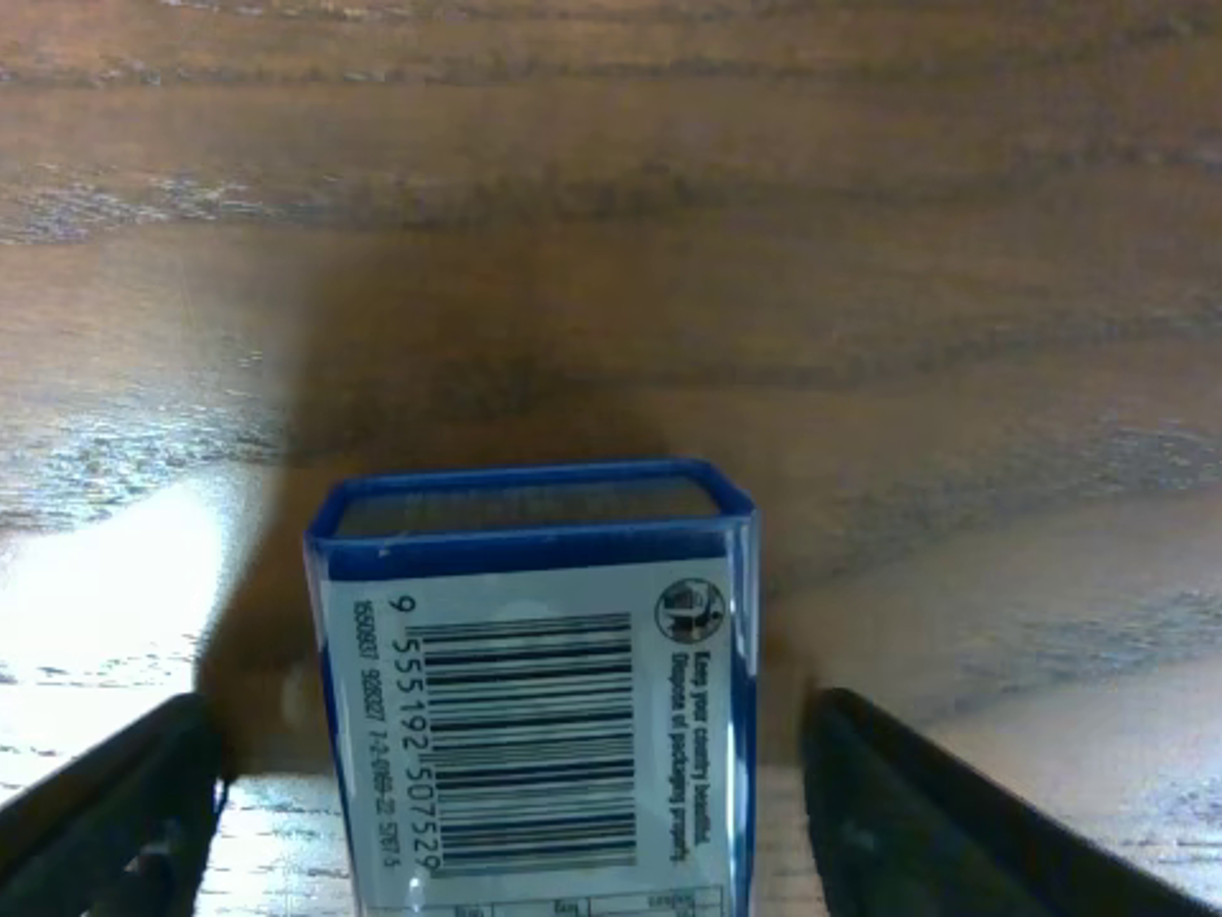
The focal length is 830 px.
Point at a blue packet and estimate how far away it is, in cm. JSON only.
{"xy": [538, 615], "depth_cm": 7.0}
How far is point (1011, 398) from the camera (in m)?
0.088
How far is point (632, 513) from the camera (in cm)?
7.3
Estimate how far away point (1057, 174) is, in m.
0.083
